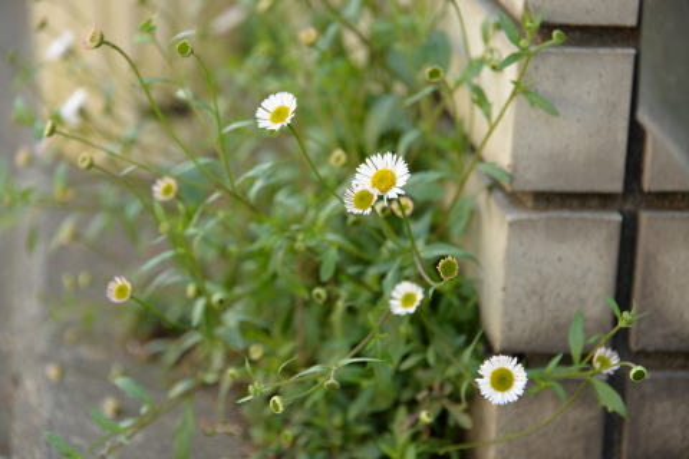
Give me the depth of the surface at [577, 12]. 55.5 cm.
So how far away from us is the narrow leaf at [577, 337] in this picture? Close to 55.4 cm.
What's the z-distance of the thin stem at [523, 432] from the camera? Its depth is about 57.3 cm.
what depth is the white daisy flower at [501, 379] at Close to 52.9 cm.
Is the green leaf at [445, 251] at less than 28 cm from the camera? No
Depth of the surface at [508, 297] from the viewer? 58.7 cm from the camera.
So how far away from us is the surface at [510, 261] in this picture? Looks like 58.4 cm.
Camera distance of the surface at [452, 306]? The depth is 63.1 cm.
